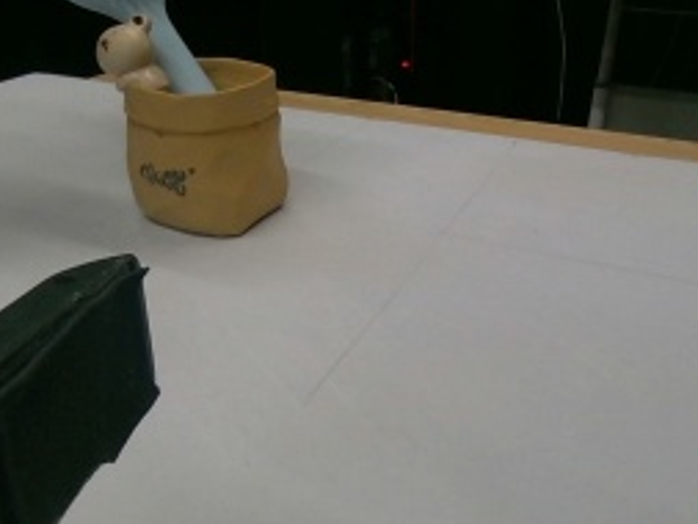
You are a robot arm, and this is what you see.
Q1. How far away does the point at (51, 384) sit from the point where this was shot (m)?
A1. About 0.069m.

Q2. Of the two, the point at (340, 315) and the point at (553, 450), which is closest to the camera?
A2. The point at (553, 450).

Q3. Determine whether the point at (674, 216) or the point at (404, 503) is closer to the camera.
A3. The point at (404, 503).

